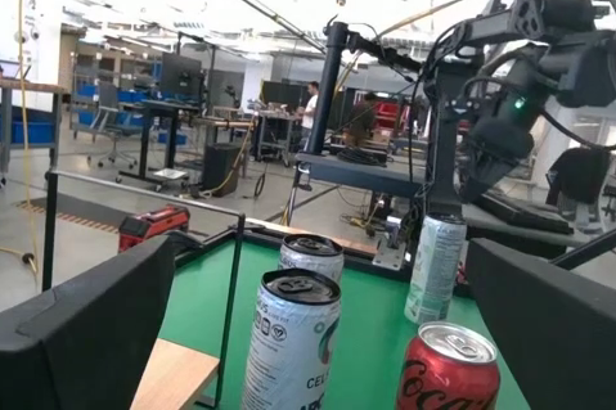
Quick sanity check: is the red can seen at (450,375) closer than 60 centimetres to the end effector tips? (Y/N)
Y
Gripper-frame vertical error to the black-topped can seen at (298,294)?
down 10.2 centimetres
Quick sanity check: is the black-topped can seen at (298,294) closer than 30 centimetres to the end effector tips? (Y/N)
Y
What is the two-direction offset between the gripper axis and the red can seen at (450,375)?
right 10.1 centimetres / down 16.0 centimetres
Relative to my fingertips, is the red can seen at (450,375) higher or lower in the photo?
lower
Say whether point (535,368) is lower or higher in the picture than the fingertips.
lower
